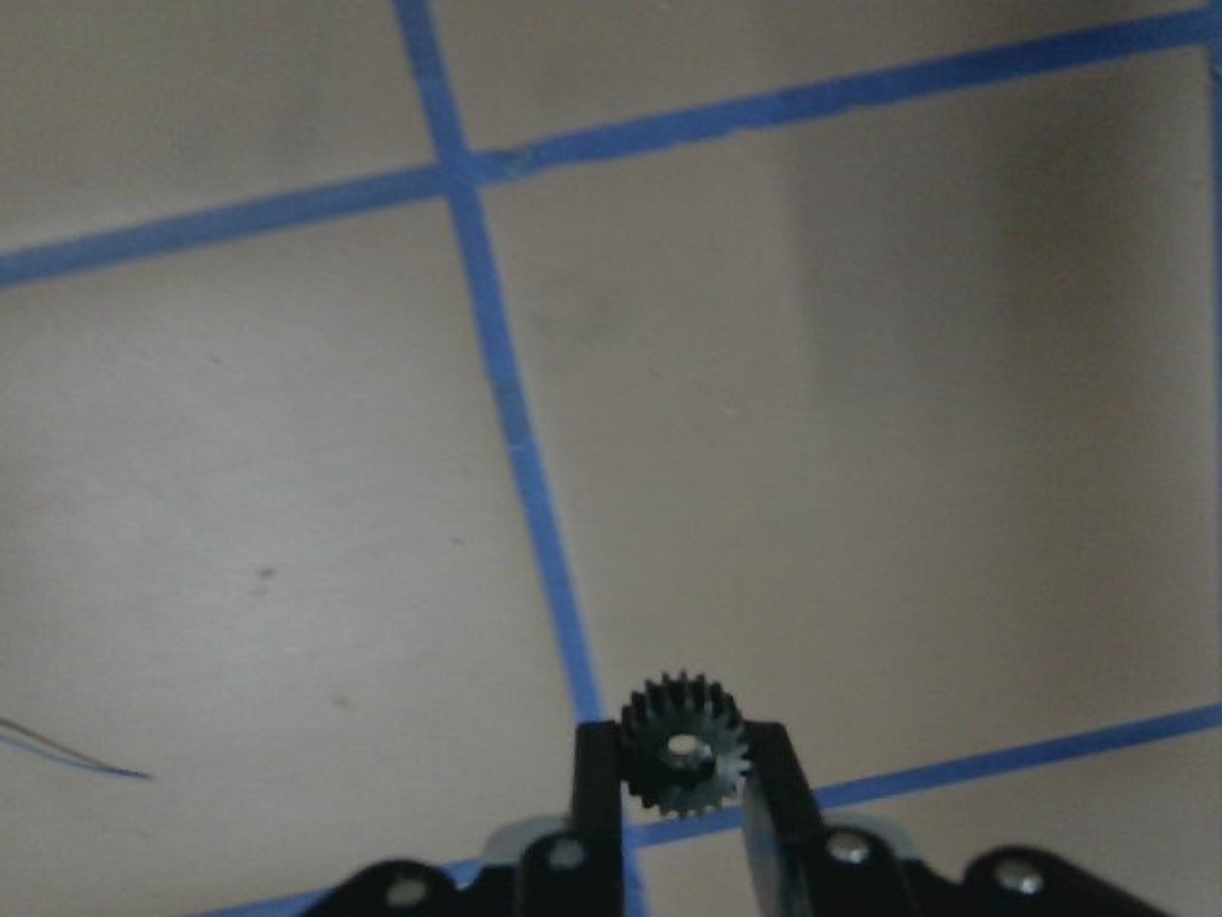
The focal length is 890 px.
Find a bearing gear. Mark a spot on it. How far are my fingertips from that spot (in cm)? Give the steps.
Where the fingertips would meet: at (680, 780), depth ≈ 16.0 cm
Bearing gear: at (680, 726), depth ≈ 14.5 cm
Ahead = object depth - fingertip depth = 14.5 - 16.0 = -1.5 cm
Right of the fingertips ≈ -0.1 cm
Down from the fingertips ≈ -1.4 cm
Total distance = sqrt(ahead^2 + right^2 + down^2) = sqrt((-1.5)^2 + (-0.1)^2 + (-1.4)^2) = 2.1 cm
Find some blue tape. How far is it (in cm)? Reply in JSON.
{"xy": [1159, 33], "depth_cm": 26.6}
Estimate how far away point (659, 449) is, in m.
0.293
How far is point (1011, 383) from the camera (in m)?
0.294
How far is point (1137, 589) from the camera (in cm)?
31.9
